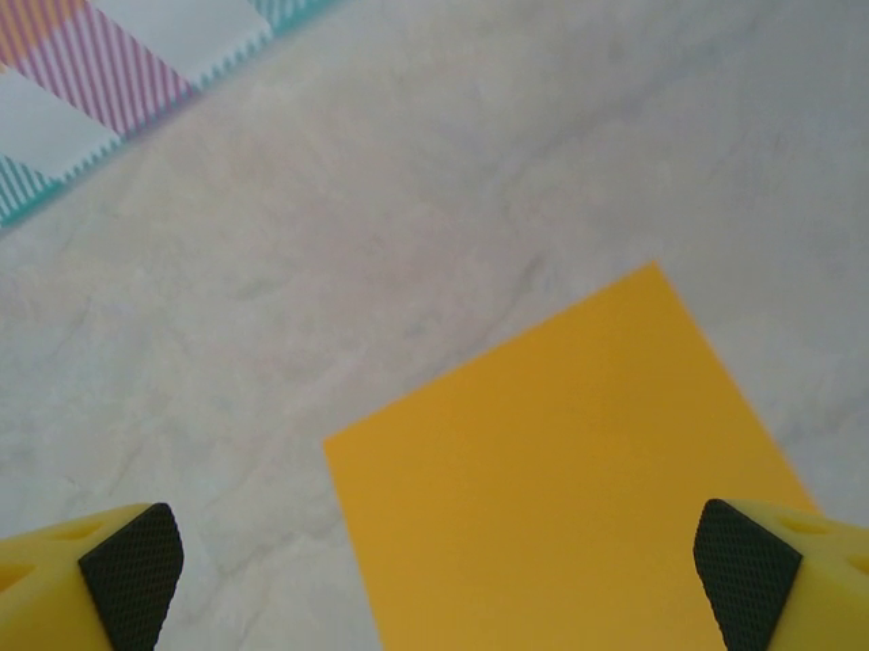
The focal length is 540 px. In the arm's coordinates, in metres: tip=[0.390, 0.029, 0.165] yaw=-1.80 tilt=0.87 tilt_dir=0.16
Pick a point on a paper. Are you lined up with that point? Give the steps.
Paper: pixel (523, 498)
Spot straight below the gripper: (584, 514)
Error right in the picture ≈ -0.026 m
Error up in the picture ≈ 0.007 m
Picture right, in the arm's axes = (cos(yaw), sin(yaw)) = (cos(-1.80), sin(-1.80)) = (-0.227, -0.974)
Picture up, in the arm's axes = (-sin(yaw), cos(yaw)) = (0.974, -0.227)
Move = error right × picture right + error up × picture up = -0.026 × (-0.227, -0.974) + 0.007 × (0.974, -0.227) = (0.013, 0.024) m
New position = tip + move = (0.390, 0.029) + (0.013, 0.024) = (0.403, 0.053) m
Length of the move = √(0.013² + 0.024²) = 0.027 m
Lined up (within 0.02 m)? 0.027 ≥ 0.02, so no
